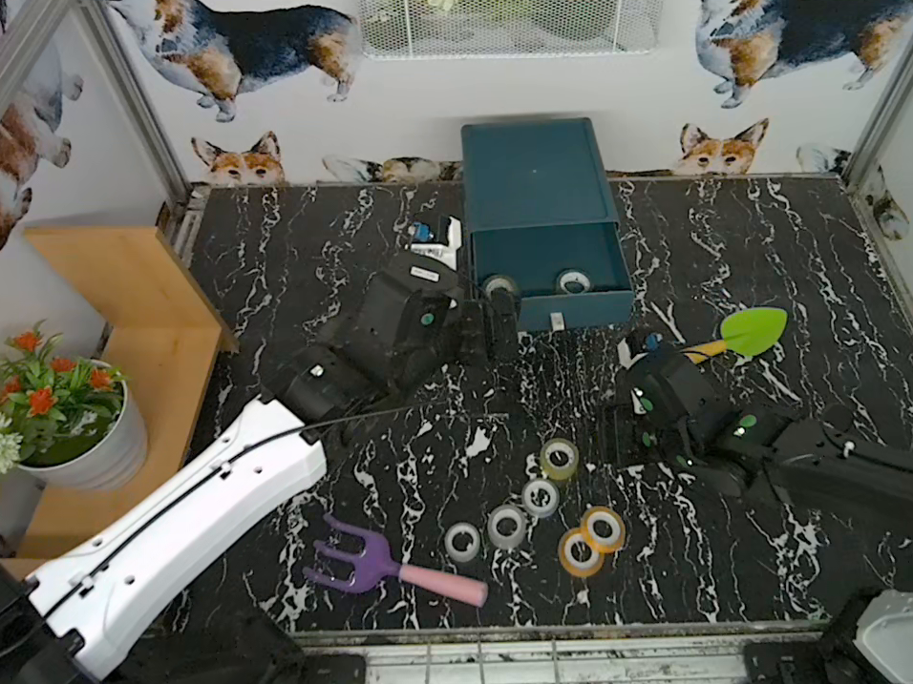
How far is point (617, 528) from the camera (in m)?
0.856
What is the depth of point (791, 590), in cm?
82.2
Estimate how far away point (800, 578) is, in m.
0.830
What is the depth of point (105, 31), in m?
1.002
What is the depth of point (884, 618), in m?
0.631
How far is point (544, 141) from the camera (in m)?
0.988
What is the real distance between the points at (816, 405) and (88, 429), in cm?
90.3
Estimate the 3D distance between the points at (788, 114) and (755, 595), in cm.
74.0
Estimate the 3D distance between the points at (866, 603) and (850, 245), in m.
0.633
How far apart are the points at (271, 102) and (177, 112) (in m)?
0.153
